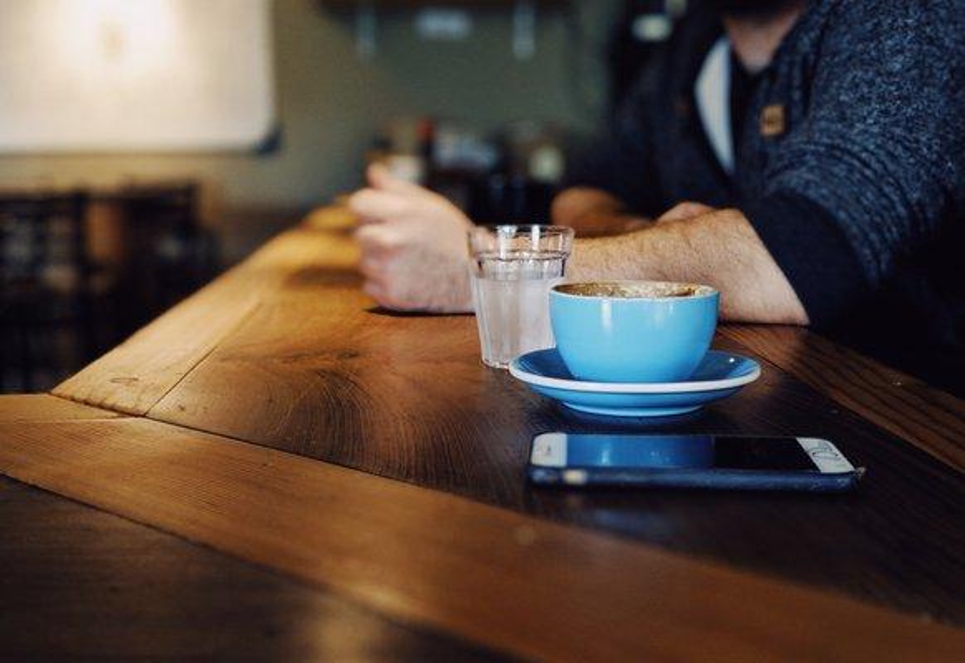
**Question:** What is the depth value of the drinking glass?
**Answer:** The depth is 989 mm.

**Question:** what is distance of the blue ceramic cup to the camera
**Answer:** About 832 mm from the camera.

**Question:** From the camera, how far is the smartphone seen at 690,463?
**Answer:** It's about 740 mm away.

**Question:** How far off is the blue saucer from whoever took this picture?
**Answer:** That's 809 mm.

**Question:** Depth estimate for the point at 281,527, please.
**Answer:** It's 694 mm away.

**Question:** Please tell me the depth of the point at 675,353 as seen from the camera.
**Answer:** I'd say 841 mm.

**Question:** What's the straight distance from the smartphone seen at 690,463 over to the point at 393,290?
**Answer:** That's roughly 461 mm.

